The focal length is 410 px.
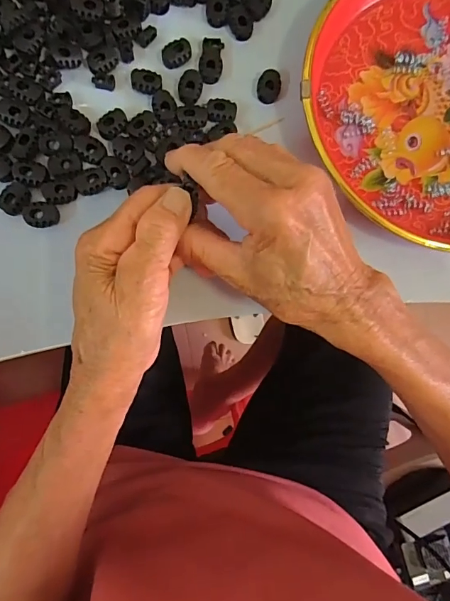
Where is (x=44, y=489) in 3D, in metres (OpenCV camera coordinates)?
(-0.101, 0.105, 0.230)

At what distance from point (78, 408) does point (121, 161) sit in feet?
0.539

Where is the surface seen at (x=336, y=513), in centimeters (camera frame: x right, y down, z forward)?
(10.4, 19.8, 38.3)

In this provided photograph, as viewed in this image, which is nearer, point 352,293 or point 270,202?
point 270,202

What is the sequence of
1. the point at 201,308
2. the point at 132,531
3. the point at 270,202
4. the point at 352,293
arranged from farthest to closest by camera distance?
1. the point at 132,531
2. the point at 201,308
3. the point at 352,293
4. the point at 270,202

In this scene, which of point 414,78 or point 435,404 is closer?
point 435,404

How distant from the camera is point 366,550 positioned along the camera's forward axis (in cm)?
37.5

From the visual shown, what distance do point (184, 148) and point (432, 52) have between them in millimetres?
222

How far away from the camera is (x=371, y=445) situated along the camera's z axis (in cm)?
43.4

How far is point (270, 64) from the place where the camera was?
30.8 centimetres

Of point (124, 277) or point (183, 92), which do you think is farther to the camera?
point (183, 92)

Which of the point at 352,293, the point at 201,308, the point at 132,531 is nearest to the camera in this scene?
the point at 352,293

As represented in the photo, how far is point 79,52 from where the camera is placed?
283 mm

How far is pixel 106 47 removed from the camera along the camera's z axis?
288 millimetres

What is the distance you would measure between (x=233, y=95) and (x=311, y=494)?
354mm

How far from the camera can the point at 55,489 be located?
0.233 metres

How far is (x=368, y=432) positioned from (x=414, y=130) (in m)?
0.293

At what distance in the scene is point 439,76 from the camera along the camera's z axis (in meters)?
0.311

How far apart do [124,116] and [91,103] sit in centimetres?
2.6

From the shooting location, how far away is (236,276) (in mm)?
231

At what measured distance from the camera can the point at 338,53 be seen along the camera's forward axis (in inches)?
12.07

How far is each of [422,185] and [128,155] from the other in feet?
0.699

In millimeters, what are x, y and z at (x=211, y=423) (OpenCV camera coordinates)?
(-23, 211, 713)
